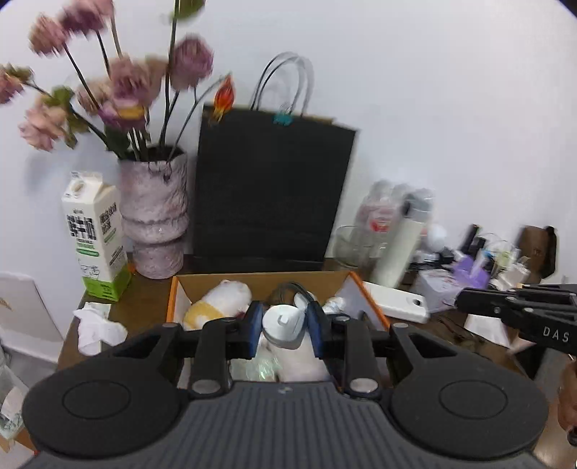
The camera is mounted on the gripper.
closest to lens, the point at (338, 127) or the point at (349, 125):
point at (338, 127)
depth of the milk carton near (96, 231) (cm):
33.5
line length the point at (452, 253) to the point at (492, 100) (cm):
47.2
